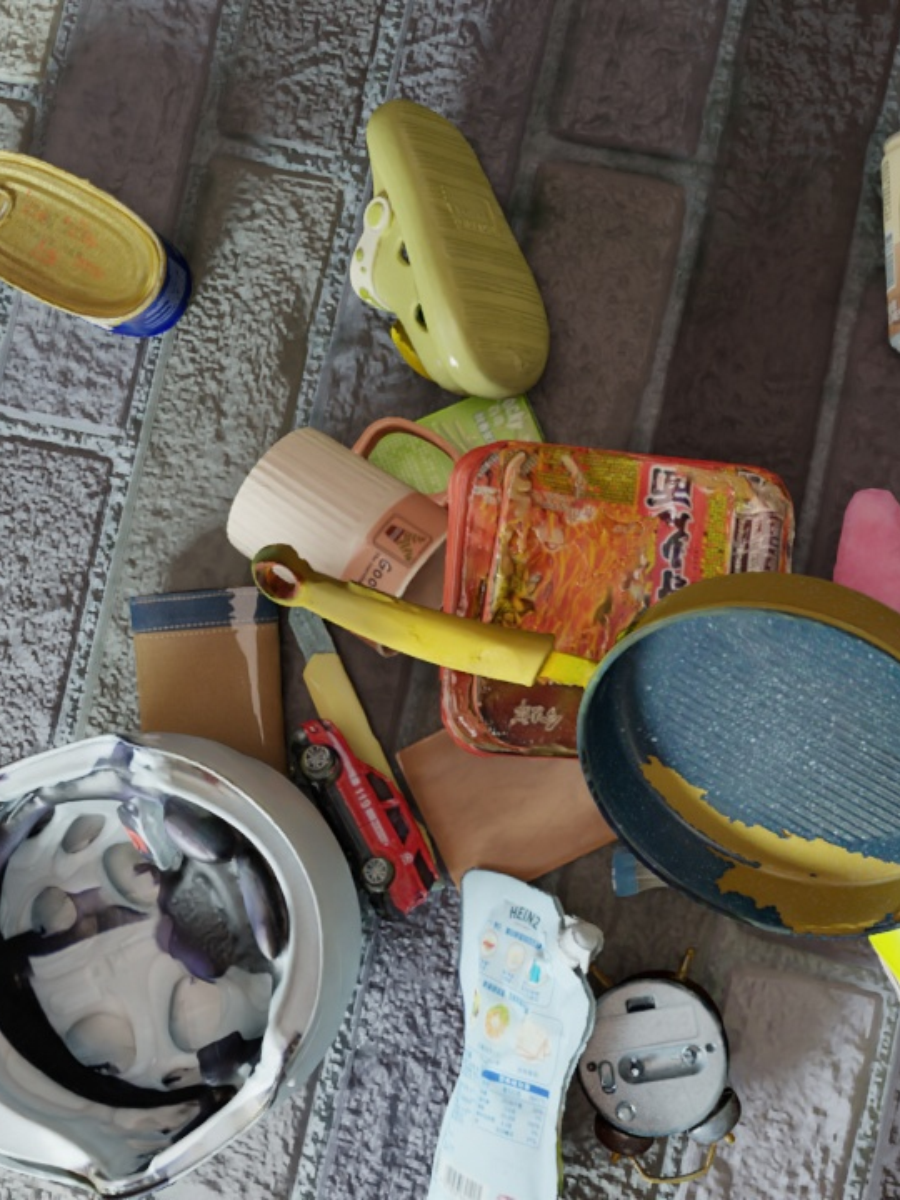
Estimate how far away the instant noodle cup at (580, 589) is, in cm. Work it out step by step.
Edge pixels: (444, 567), (790, 567)
Actual size ≈ 18.4 cm
Size in pixels = 790 − 444 = 346 px
Focal length ≈ 1530 px
Depth = focal length × actual size / size in pixels = 1530 × 18.4 / 346 = 81.4 cm
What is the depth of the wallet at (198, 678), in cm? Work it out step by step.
Edge pixels: (248, 586), (249, 756)
Actual size ≈ 9.7 cm
Size in pixels = √((249 − 248)² + (756 − 586)²) = 170 px
Depth = focal length × actual size / size in pixels = 1530 × 9.7 / 170 = 87.3 cm
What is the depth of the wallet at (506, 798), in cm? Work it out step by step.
Edge pixels: (447, 733), (514, 877)
Actual size ≈ 8.9 cm
Size in pixels = √((514 − 447)² + (877 − 733)²) = 159 px
Depth = focal length × actual size / size in pixels = 1530 × 8.9 / 159 = 85.6 cm
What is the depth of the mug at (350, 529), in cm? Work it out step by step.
Edge pixels: (239, 485), (445, 543)
Actual size ≈ 11.5 cm
Size in pixels = √((445 − 239)² + (543 − 485)²) = 214 px
Depth = focal length × actual size / size in pixels = 1530 × 11.5 / 214 = 82.2 cm
